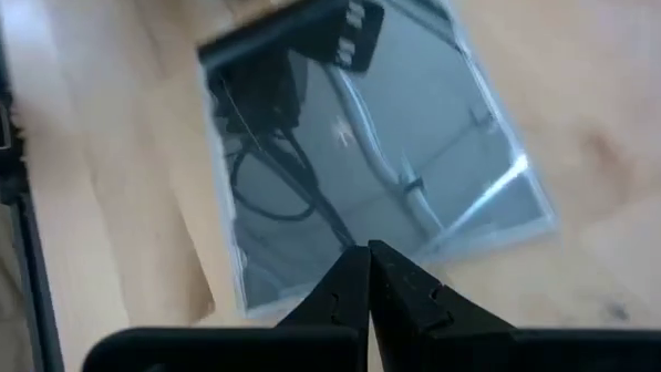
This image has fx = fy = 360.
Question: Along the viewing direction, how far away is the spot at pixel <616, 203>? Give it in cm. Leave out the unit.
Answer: 12.4

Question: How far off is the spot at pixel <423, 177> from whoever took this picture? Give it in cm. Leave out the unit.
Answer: 14.8

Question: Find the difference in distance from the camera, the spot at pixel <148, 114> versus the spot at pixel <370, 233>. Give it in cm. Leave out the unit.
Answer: 5.8

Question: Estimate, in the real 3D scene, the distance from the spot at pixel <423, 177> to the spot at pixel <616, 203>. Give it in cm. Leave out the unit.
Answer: 6.7

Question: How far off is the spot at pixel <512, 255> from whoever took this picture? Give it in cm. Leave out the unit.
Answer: 13.1

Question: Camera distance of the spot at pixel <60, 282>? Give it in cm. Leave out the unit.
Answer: 19.8

